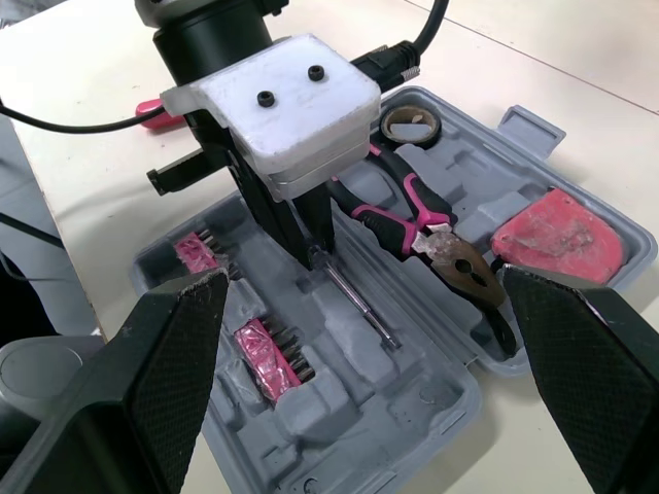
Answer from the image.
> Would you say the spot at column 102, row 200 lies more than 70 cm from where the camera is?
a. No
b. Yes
a
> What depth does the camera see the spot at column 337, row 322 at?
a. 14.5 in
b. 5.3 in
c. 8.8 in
c
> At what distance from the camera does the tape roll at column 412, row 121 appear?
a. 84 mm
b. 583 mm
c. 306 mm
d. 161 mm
c
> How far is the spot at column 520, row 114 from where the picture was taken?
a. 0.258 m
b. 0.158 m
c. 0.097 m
a
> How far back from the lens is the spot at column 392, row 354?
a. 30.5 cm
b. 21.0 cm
b
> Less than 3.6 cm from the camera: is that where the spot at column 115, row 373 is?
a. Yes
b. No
b
